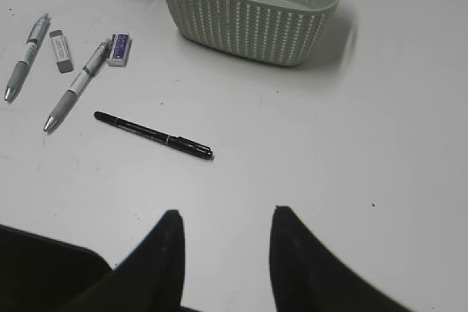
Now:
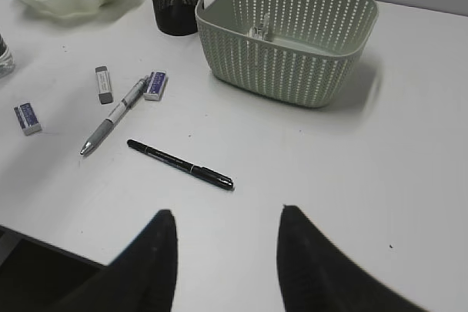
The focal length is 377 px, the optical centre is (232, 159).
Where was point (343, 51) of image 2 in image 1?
[318, 3]
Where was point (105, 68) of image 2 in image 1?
[60, 33]
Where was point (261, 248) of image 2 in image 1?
[245, 217]
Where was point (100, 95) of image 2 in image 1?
[58, 63]
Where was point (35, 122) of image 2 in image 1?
out of view
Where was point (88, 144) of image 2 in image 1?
[51, 119]
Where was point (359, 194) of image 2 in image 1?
[340, 155]
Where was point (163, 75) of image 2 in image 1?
[126, 37]
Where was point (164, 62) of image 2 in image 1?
[126, 22]
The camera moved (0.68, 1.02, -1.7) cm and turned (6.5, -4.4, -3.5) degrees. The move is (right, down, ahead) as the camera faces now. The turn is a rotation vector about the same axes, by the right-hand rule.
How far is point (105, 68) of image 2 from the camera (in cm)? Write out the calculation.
Match in image 1: (60, 33)
Lens distortion: small
Without the rotation = (60, 33) rotated by (-6.5, 4.4, 3.5) degrees = (105, 73)
Disparity in y = 73 − 68 = 5 px, too small to triangulate
Depth ≈ 51.0 cm
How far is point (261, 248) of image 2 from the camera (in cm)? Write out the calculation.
Match in image 1: (245, 217)
Lens distortion: small
Without the rotation = (245, 217) rotated by (-6.5, 4.4, 3.5) degrees = (270, 264)
Disparity in y = 264 − 248 = 16 px
Pixels from centre = 264 − 159 = 105 px
Depth = (focal length × move down − pixels from centre × move ahead) ÷ disparity = (377 × 1.02 − 105 × (-1.7)) ÷ 16 = (384.54 − (-178.5)) ÷ 16 = 563.04 ÷ 16 = 35.2 cm
